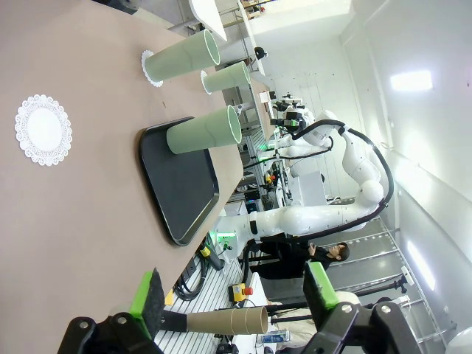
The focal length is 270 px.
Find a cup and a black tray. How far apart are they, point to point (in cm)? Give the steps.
Cup: at (214, 129), depth ~ 55.3 cm
Black tray: at (182, 182), depth ~ 63.3 cm
Difference in the image plane ~ 13.8 cm
Depth difference = 63.3 - 55.3 = 8.0 cm
Distance = sqrt(difference in the image plane**2 + depth difference**2) = sqrt(13.8**2 + 8.0**2) = 16.0 cm
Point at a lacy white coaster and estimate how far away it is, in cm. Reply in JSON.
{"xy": [43, 129], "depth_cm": 28.3}
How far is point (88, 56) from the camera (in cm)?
37.8
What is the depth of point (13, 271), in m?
0.207
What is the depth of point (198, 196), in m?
0.707
